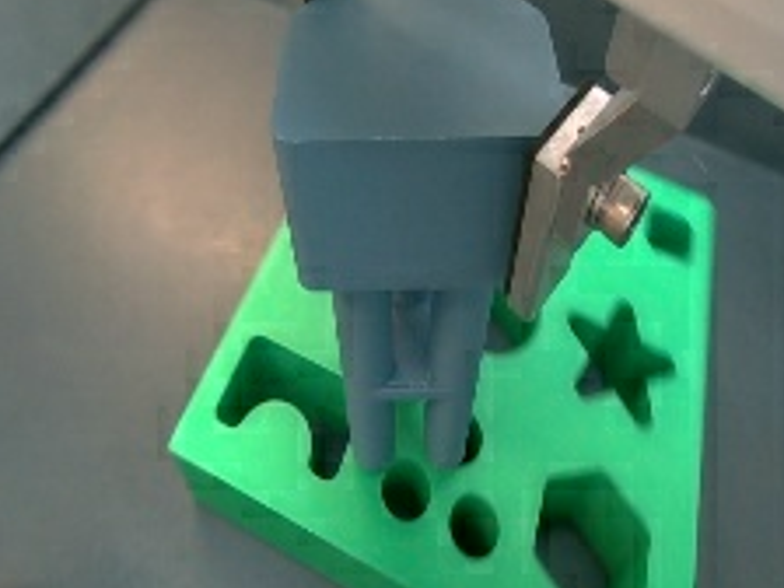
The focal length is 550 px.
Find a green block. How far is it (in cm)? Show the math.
Location: (558, 561)
Edges: (177, 432), (697, 461)
Span in pixels = sqrt((697 - 177)^2 + (461 - 432)^2) = 521 px
Real span ≈ 24.2 cm
Distance = focal length * real span / span in pixels = 550 * 24.2 / 521 = 25.5 cm
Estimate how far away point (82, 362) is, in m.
0.31
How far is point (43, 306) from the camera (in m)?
0.33
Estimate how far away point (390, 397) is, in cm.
19.3
